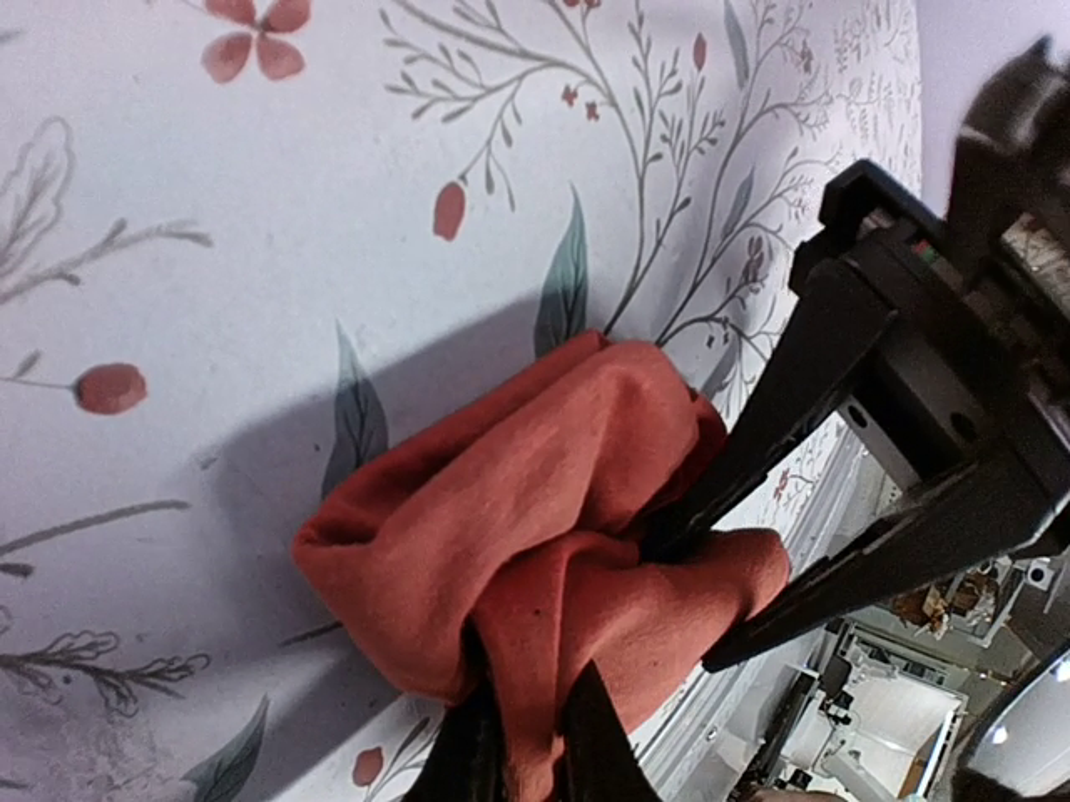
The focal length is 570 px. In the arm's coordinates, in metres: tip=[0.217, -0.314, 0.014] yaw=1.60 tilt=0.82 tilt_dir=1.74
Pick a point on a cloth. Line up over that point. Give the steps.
Cloth: at (499, 522)
Going straight down, the gripper lands at: (474, 640)
Gap right in the picture ≈ -0.007 m, ignoring height (the point only appears right of the landing spot because of the viewpoint)
Gap up in the picture ≈ 0.038 m
Picture right, in the arm's axes = (cos(yaw), sin(yaw)) = (cos(1.60), sin(1.60)) = (-0.029, 1.000)
Picture up, in the arm's axes = (-sin(yaw), cos(yaw)) = (-1.000, -0.029)
Move = gap right × picture right + gap up × picture up = -0.007 × (-0.029, 1.000) + 0.038 × (-1.000, -0.029) = (-0.038, -0.008) m
Goal = tip + move = (0.217, -0.314) + (-0.038, -0.008) = (0.179, -0.322) m
Distance to move = √((-0.038)² + (-0.008)²) = 0.039 m
Lined up before the move (within 0.02 m)? 0.039 ≥ 0.02, so no
